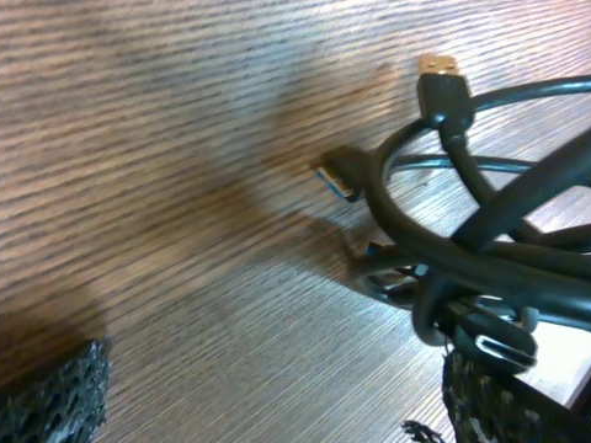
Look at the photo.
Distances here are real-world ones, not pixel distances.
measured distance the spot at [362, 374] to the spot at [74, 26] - 15.7 centimetres.
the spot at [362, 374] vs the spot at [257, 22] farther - The spot at [362, 374].
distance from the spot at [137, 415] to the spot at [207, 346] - 2.6 centimetres.
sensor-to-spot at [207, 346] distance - 11.7 centimetres.
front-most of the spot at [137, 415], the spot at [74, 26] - The spot at [74, 26].
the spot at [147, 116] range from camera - 9.2 centimetres.
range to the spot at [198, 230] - 10.7 centimetres.
